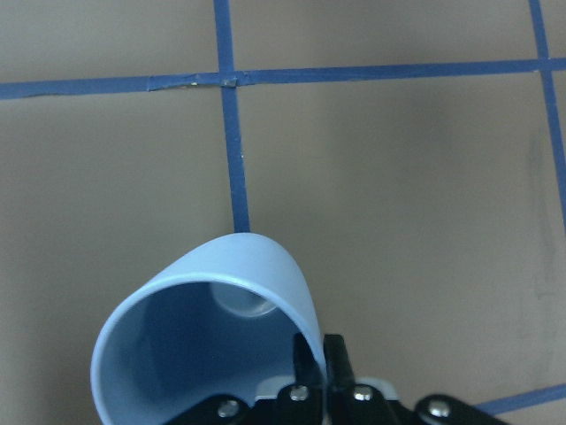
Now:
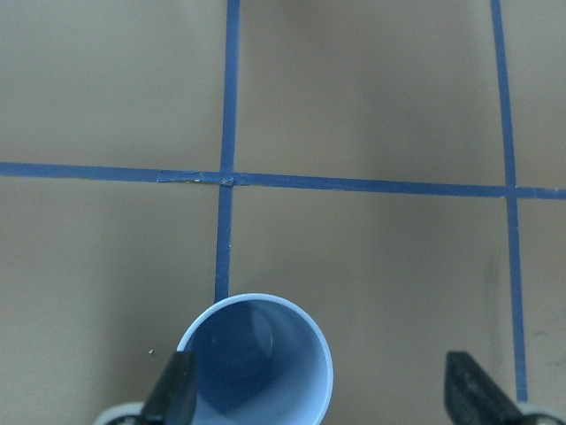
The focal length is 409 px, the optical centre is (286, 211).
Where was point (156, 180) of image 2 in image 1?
[145, 89]
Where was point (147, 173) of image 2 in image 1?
[133, 82]
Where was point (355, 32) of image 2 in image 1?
out of view
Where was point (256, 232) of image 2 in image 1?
[270, 137]
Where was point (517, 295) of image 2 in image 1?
[562, 177]
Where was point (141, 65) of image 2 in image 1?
out of view
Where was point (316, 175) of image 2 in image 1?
[329, 66]
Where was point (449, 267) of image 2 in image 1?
[488, 155]
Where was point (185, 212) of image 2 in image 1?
[185, 122]
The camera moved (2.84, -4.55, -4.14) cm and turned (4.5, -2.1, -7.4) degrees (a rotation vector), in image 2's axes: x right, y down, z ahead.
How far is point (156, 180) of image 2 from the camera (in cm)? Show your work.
Same point in image 1: (145, 89)
Lens distortion: small
Corrected for the turn = (145, 89) rotated by (-4.5, 2.1, 7.4) degrees = (179, 109)
Parallax in y = 109 − 180 = -71 px
Pixels from centre = 109 − 211 = -102 px
Depth = (focal length × move down − pixels from centre × move ahead) ÷ parallax = (409 × (-4.55) − (-102) × (-4.14)) ÷ (-71) = (-1860.95 − 422.28) ÷ (-71) = -2283.23 ÷ (-71) = 32.2 cm
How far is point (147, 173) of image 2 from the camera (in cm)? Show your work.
Same point in image 1: (133, 82)
Lens distortion: small
Corrected for the turn = (133, 82) rotated by (-4.5, 2.1, 7.4) degrees = (168, 101)
Parallax in y = 101 − 173 = -72 px
Pixels from centre = 101 − 211 = -110 px
Depth = (focal length × move down − pixels from centre × move ahead) ÷ parallax = (409 × (-4.55) − (-110) × (-4.14)) ÷ (-72) = (-1860.95 − 455.4) ÷ (-72) = -2316.35 ÷ (-72) = 32.2 cm
